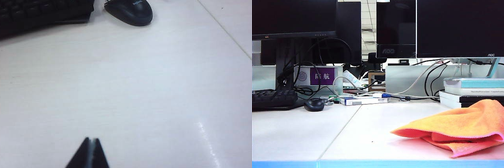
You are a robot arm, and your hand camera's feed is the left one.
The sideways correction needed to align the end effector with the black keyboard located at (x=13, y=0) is 177mm left.
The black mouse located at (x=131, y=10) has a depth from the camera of 391mm.
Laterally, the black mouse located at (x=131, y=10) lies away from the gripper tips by 38mm right.
